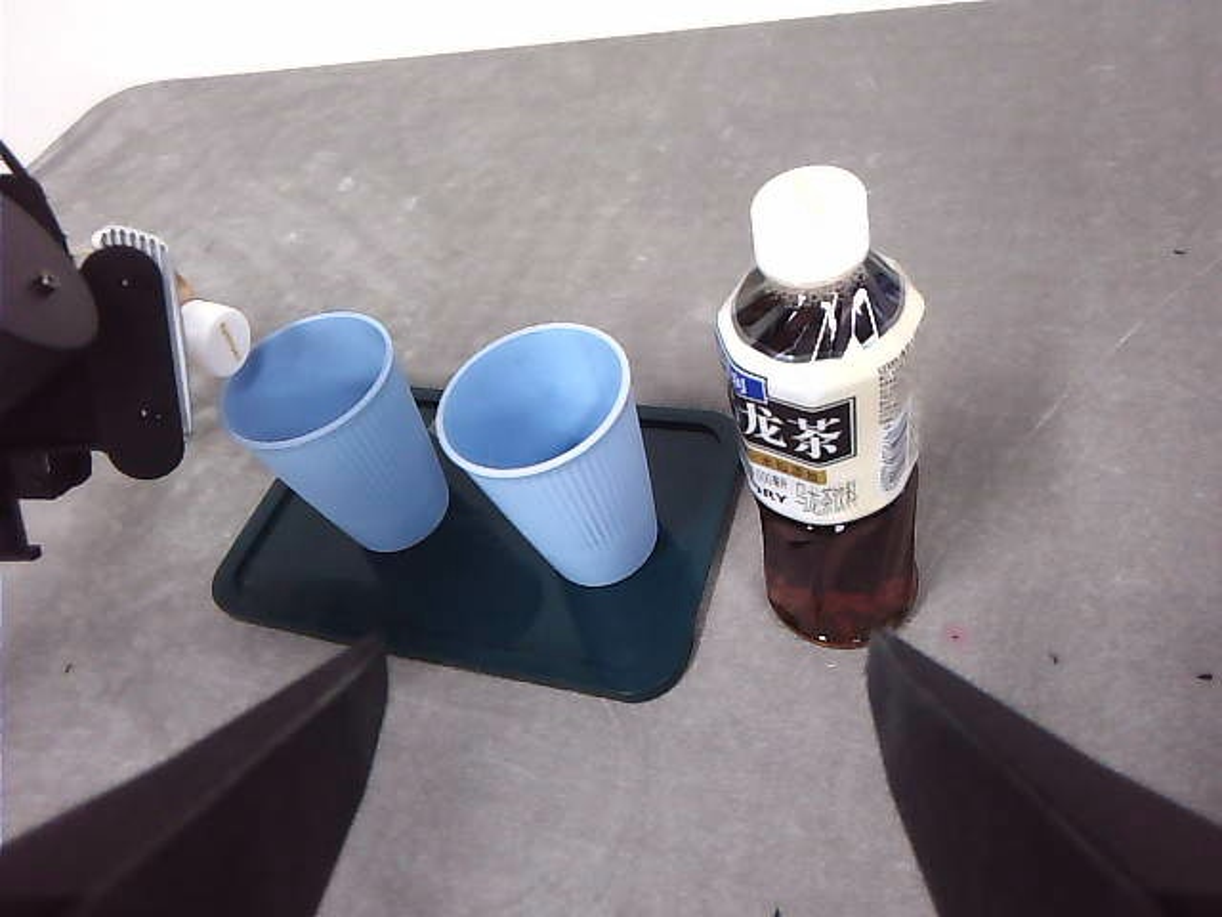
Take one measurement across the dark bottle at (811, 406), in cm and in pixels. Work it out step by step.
True size ≈ 5.5 cm
Edge pixels: (731, 404), (913, 409)
Apparent size = √((913 - 731)² + (409 - 404)²) = 182 px
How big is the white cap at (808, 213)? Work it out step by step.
True size ≈ 3.3 cm
Edge pixels: (805, 166), (815, 284)
Apparent size = √((815 - 805)² + (284 - 166)²) = 118 px
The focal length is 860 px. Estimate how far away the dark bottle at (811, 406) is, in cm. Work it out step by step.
Distance from the camera = focal length · true size / apparent size = 860 · 5.5 / 182 = 26.0 cm
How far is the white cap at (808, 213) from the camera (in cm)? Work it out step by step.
Distance from the camera = focal length · true size / apparent size = 860 · 3.3 / 118 = 24.1 cm
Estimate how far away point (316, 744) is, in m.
0.099
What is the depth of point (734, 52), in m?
0.685
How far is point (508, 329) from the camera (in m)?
0.540
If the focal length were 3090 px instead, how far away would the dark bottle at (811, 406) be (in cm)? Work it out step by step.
Distance from the camera = focal length · true size / apparent size = 3090 · 5.5 / 182 = 93.4 cm
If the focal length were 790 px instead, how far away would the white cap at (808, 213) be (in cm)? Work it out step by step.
Distance from the camera = focal length · true size / apparent size = 790 · 3.3 / 118 = 22.1 cm
